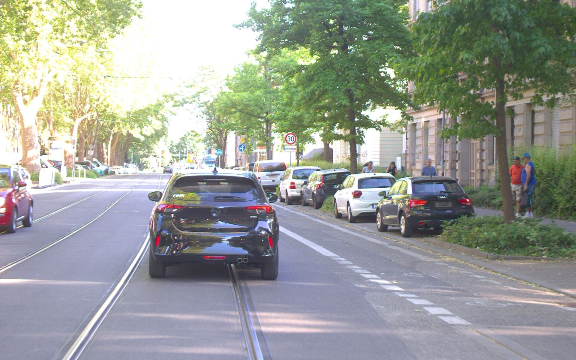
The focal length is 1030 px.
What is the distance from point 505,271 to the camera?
16558 mm

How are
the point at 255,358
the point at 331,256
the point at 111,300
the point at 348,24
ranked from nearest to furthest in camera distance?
the point at 255,358, the point at 111,300, the point at 331,256, the point at 348,24

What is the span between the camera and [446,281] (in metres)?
14.6

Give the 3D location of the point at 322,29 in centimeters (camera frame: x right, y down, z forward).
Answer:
(114, -457, 3218)

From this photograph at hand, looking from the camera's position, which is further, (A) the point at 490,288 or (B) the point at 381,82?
(B) the point at 381,82

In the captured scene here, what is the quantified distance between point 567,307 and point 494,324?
217 cm

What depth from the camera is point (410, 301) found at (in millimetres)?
11846

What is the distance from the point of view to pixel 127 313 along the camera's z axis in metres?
10.4

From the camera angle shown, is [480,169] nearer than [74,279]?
No

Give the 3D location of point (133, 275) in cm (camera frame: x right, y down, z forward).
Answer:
(-207, 133, 1392)

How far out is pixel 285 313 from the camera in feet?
34.5

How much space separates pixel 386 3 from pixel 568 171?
9068mm

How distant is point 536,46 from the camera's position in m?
18.5

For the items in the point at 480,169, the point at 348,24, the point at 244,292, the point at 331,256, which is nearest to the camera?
the point at 244,292

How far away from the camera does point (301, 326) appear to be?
9790 mm

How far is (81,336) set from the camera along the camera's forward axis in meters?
9.13

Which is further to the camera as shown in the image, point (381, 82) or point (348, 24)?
point (348, 24)

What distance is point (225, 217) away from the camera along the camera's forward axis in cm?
1264

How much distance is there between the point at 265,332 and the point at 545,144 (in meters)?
22.6

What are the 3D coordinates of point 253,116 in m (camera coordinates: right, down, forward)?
(-2.07, -3.80, 65.52)

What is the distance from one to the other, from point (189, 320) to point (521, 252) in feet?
32.8

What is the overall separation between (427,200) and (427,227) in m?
0.65

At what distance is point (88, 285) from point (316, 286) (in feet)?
9.29
